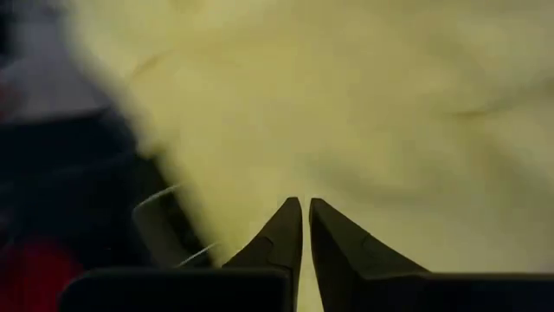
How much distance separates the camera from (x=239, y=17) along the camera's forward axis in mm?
146

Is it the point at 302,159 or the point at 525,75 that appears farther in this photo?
the point at 302,159

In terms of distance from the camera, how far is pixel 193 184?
18.4 centimetres

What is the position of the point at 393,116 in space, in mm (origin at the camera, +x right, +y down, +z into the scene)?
(46, -16, 111)

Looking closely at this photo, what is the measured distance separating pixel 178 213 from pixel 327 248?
125 mm

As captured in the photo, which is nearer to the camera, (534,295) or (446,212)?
(534,295)

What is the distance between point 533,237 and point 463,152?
3.4 centimetres

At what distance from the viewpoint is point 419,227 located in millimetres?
116

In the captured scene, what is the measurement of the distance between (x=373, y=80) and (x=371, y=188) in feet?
0.151

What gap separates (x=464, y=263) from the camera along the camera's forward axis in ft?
0.353

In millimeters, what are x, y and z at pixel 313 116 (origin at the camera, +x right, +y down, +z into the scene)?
(17, -19, 134)

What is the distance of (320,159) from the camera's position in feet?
0.447

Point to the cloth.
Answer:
(305,195)

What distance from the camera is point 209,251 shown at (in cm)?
17.1

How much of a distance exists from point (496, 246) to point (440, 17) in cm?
8.2

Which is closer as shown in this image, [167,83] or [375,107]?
[375,107]

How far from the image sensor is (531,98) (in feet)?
0.272

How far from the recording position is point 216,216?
6.95 inches
